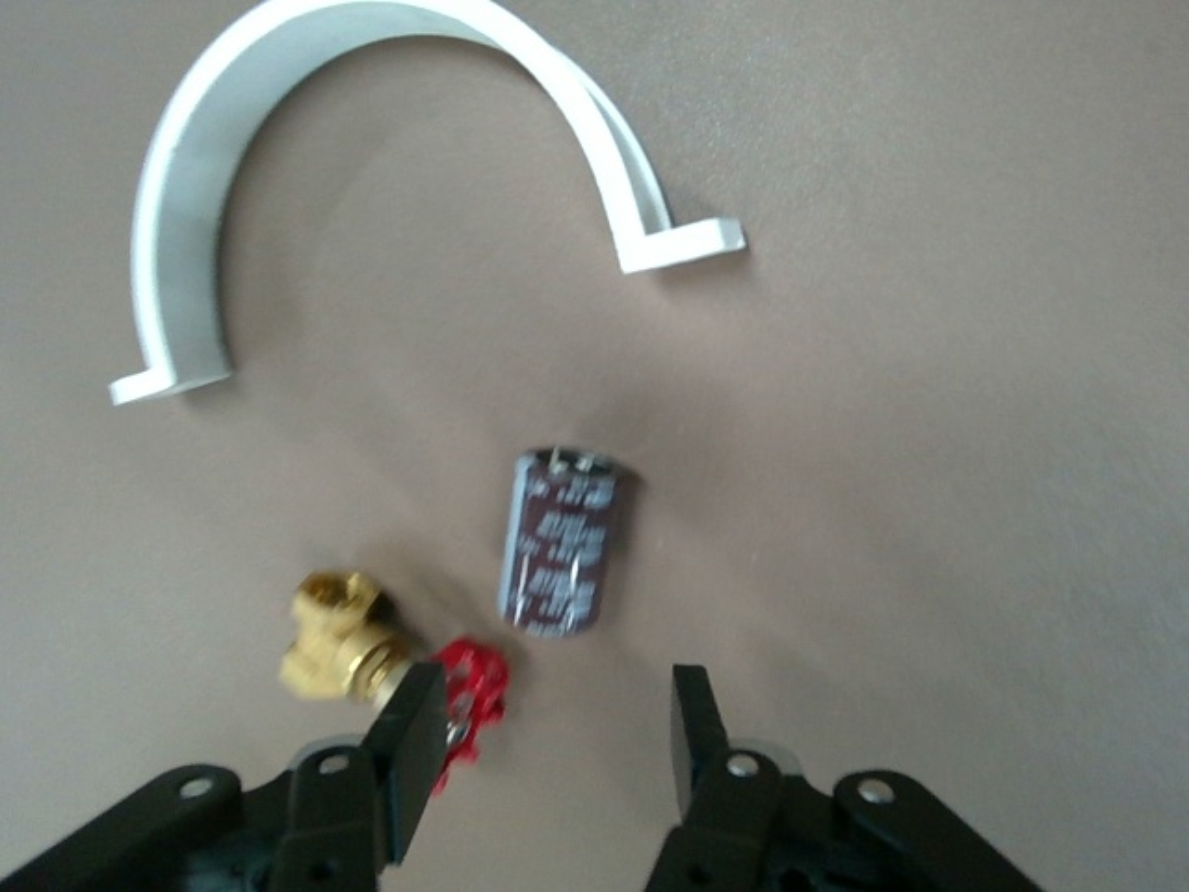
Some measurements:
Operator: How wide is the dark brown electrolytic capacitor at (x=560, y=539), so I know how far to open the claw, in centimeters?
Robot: 2.7 centimeters
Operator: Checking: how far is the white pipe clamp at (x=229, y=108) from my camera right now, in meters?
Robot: 0.207 meters
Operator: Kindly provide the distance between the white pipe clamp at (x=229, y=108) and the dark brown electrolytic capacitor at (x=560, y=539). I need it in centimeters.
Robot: 15.7 centimeters
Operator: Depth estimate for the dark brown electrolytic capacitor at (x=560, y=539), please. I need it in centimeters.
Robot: 19.1 centimeters
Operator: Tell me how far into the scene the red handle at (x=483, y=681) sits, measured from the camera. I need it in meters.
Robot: 0.214 meters
